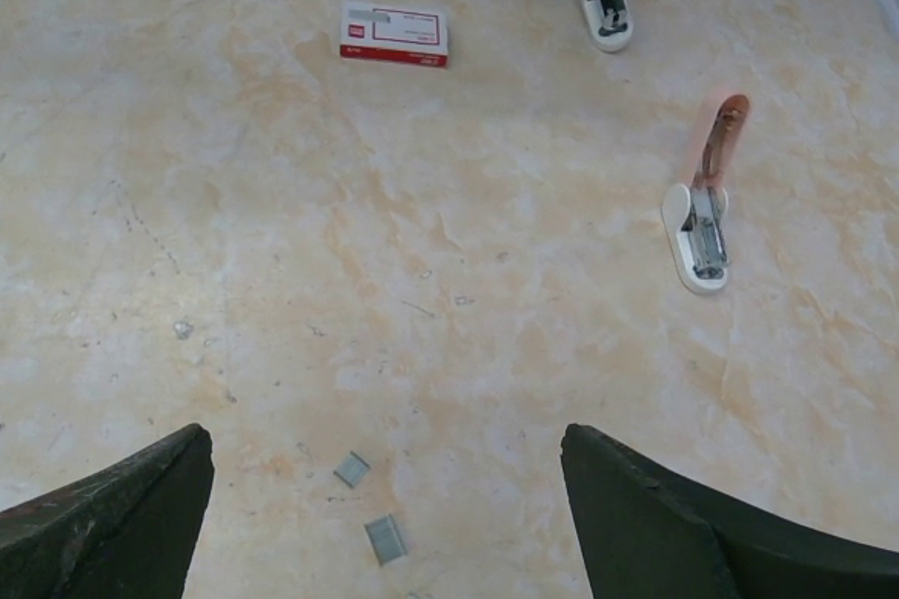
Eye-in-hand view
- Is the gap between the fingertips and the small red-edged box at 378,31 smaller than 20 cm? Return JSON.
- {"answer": false}
